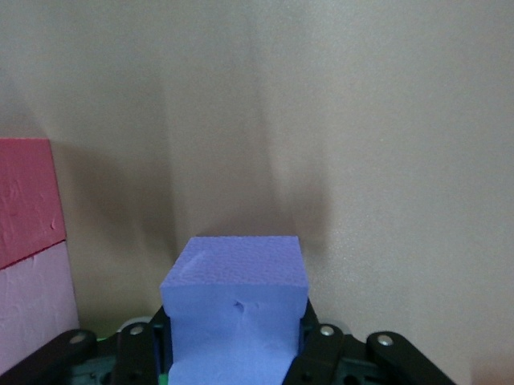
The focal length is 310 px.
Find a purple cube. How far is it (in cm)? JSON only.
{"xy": [234, 309], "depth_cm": 12.4}
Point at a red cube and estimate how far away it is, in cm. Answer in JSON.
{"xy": [23, 197], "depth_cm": 15.6}
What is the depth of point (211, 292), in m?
0.12
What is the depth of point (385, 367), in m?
0.10
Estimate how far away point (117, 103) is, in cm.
16.9
